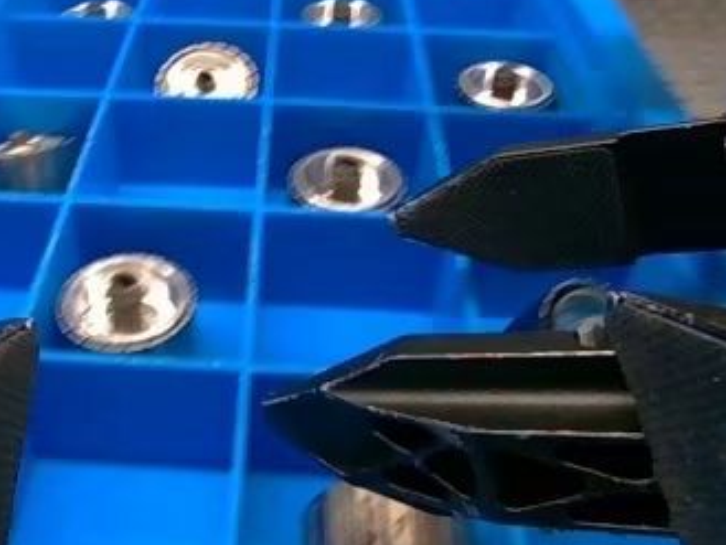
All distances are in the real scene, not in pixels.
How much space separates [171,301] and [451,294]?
0.073 metres

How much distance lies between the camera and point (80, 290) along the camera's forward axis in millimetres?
202

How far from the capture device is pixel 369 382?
12.7 centimetres

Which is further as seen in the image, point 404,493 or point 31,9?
point 31,9

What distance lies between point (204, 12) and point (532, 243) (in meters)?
0.200

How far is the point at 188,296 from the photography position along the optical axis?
208 mm

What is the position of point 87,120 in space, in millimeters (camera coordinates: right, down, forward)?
(-85, -47, 259)

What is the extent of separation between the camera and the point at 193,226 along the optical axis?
0.221m

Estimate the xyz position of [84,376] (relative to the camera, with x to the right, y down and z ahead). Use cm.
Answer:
(-6.1, 2.3, 18.5)

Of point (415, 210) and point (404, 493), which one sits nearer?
point (404, 493)

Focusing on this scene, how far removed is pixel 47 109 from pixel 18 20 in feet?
0.191

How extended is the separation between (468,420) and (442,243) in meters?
0.097

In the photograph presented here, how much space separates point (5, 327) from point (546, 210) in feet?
0.425

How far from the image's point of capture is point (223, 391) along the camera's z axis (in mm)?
187

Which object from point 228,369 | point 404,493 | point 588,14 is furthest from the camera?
point 588,14

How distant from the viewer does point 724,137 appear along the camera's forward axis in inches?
6.66

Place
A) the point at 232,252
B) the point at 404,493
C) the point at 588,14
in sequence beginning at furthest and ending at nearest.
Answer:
the point at 588,14 > the point at 232,252 > the point at 404,493

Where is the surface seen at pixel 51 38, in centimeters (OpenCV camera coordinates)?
(-11.1, -8.4, 29.5)

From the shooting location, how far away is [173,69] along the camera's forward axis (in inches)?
11.32

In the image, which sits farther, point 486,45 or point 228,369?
point 486,45

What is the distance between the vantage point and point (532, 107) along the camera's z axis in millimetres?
299

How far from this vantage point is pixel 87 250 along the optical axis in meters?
0.222

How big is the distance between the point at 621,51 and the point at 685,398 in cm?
19.7
